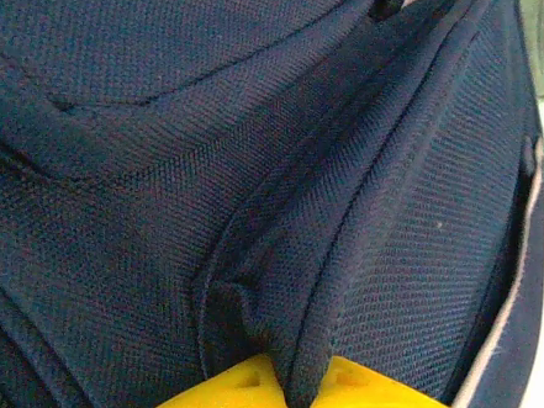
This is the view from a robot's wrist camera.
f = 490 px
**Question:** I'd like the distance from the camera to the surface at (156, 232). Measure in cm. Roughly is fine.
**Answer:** About 9 cm.

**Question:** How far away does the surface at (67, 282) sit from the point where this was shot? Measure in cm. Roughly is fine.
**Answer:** About 8 cm.

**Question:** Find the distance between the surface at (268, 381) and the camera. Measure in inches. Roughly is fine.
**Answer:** About 3 in.

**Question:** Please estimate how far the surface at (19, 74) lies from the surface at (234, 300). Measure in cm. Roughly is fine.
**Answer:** About 5 cm.

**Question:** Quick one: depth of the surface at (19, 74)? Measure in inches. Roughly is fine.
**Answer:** About 3 in.

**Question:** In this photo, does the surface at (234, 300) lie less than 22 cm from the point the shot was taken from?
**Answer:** Yes.

